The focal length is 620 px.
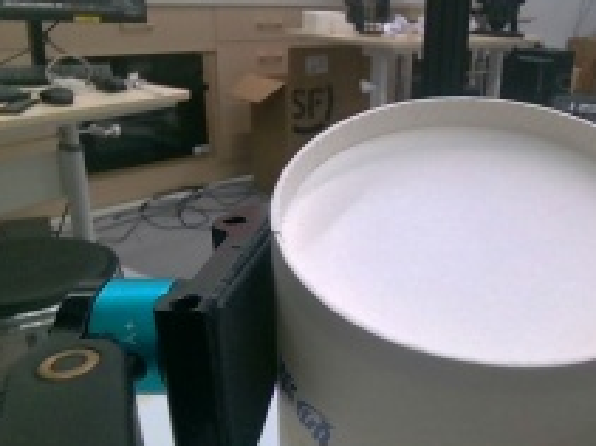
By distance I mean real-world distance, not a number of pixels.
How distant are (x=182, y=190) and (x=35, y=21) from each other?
1.282 meters

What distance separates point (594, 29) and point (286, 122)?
338.5 centimetres

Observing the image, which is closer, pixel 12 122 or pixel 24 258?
pixel 24 258

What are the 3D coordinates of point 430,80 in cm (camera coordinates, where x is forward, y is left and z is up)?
(142.0, -31.4, 33.5)

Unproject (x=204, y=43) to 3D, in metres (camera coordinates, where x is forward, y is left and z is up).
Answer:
(2.839, 0.394, 0.790)

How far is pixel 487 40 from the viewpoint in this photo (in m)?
2.444

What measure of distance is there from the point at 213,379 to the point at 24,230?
2.436m

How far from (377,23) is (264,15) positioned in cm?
64.6

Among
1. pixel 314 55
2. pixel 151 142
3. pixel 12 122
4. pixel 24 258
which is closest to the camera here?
pixel 24 258

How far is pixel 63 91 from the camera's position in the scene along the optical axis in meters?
1.540

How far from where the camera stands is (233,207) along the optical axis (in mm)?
2591

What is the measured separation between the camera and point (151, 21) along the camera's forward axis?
8.758 ft

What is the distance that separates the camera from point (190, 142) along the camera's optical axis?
2941mm

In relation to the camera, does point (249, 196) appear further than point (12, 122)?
Yes

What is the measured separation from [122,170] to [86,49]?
50.9 centimetres

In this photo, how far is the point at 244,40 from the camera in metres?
2.950

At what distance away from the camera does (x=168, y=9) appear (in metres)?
2.698

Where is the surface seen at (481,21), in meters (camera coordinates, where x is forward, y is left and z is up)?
(3.297, -1.015, 1.120)

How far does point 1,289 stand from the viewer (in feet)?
3.707

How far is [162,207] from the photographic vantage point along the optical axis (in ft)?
9.008

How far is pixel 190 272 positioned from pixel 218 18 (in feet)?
4.181

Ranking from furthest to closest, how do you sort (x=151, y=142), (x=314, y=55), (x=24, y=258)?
(x=151, y=142)
(x=314, y=55)
(x=24, y=258)
